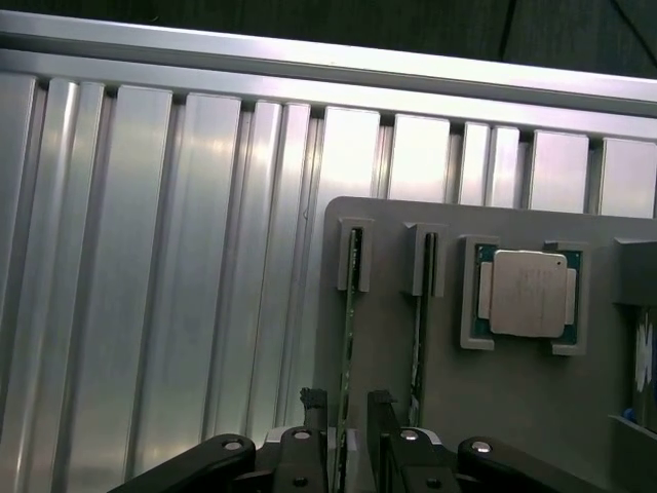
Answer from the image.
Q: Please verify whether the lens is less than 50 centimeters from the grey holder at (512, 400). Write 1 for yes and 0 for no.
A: 1
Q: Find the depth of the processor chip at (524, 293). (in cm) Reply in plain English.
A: Its depth is about 20.2 centimeters.
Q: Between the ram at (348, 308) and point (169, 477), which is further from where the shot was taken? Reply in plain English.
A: The more distant is the ram at (348, 308).
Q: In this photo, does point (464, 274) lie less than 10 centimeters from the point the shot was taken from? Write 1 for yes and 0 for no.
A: 0
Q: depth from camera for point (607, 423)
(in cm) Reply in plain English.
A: 21.2 centimeters, roughly.
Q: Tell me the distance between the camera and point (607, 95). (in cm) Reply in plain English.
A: Estimated at 22.8 centimeters.
